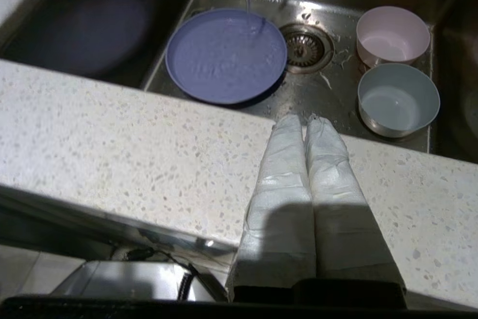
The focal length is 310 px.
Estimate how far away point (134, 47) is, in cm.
50.6
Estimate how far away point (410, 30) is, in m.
0.548
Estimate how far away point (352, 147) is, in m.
0.239
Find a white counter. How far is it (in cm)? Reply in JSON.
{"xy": [106, 146], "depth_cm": 24.1}
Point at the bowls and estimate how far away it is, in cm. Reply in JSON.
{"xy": [398, 99], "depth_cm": 51.6}
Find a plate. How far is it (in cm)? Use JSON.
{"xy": [226, 55], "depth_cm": 54.4}
